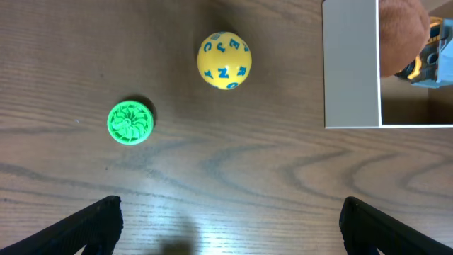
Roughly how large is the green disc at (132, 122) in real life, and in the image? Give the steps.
True span ≈ 5.2 cm
Opposite edges: (107, 122), (153, 122)
Span in pixels = 153 − 107 = 46 px
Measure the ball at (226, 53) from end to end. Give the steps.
True span ≈ 6.2 cm
Opposite edges: (215, 86), (233, 33)
Span in pixels = √((233 − 215)² + (86 − 33)²) = 56 px
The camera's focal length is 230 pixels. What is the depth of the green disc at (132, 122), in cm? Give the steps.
Depth = focal length × true span ÷ span in pixels = 230 × 5.2 ÷ 46 = 26.0 cm
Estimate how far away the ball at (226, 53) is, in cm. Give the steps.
Depth = focal length × true span ÷ span in pixels = 230 × 6.2 ÷ 56 = 25.5 cm
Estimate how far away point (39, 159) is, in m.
0.273
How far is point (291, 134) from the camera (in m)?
0.327
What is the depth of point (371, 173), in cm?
34.9
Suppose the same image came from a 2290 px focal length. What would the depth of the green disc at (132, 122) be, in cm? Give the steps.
Depth = focal length × true span ÷ span in pixels = 2290 × 5.2 ÷ 46 = 258.9 cm
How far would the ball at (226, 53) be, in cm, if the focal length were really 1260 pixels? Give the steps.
Depth = focal length × true span ÷ span in pixels = 1260 × 6.2 ÷ 56 = 139.5 cm
